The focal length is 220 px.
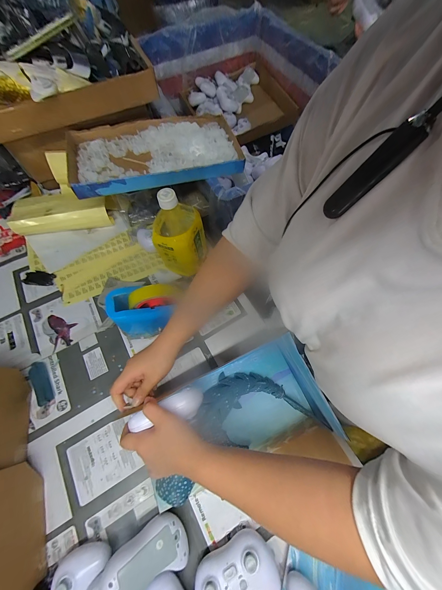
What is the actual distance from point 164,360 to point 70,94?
557 mm

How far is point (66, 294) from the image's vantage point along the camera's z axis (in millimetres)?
507

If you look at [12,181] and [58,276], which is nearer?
[58,276]

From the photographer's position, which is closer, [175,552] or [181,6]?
[175,552]

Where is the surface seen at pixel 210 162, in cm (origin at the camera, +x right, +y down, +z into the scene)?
(-2.3, -29.8, 50.0)

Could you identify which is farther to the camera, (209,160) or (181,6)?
(181,6)

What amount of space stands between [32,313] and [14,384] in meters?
0.16

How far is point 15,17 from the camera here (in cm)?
42.9

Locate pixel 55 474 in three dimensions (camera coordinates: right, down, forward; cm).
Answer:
(-28.2, 30.6, 37.8)

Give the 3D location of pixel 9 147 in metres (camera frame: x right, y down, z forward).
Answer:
(-0.496, -0.347, 0.522)

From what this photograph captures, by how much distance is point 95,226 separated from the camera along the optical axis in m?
0.57

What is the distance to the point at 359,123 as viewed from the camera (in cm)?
15.9

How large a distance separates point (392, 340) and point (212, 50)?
131.7 centimetres

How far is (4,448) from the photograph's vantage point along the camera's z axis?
0.35m

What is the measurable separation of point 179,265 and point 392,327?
0.37 meters

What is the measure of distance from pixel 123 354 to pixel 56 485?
227 mm

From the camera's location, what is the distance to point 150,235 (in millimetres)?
506

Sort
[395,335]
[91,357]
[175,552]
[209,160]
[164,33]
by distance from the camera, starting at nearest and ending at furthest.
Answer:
[395,335] → [175,552] → [91,357] → [209,160] → [164,33]

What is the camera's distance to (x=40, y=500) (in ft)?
1.14

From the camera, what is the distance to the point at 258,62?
0.98 m

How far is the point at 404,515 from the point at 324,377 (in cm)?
10.3

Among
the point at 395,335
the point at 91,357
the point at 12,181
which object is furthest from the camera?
the point at 12,181

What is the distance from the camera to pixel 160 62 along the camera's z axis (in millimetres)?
855
